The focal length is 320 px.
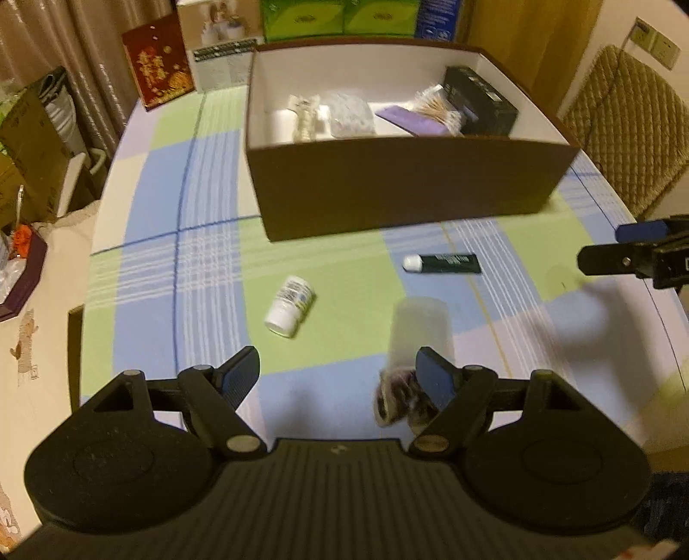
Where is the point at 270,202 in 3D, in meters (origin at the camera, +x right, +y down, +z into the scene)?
(-0.058, -0.062, 0.270)

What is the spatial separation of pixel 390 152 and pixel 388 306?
135 mm

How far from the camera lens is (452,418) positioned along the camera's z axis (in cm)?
6.9

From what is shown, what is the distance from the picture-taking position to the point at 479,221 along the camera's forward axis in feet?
1.13

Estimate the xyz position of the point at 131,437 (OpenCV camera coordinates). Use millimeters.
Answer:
(-46, 36, 54)

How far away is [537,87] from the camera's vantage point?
0.76m

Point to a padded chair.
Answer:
[624, 129]

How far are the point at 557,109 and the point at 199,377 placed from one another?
1306mm

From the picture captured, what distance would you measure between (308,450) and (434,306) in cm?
24.9

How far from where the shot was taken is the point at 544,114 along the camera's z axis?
294 millimetres

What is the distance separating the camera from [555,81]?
740 mm

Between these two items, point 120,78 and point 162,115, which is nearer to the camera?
point 162,115

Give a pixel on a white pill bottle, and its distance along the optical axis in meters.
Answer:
[290, 312], 0.259 meters

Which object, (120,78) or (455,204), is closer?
(455,204)

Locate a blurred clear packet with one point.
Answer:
(420, 336)

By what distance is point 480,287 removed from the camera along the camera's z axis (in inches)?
11.82

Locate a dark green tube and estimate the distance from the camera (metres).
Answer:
[443, 262], 0.300 metres

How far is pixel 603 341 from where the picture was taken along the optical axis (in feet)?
0.86

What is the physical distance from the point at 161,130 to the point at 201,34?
0.569ft

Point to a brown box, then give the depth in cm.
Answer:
(409, 189), 28.4 cm

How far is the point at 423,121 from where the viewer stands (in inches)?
15.52

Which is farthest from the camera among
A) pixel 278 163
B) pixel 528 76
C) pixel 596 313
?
pixel 528 76
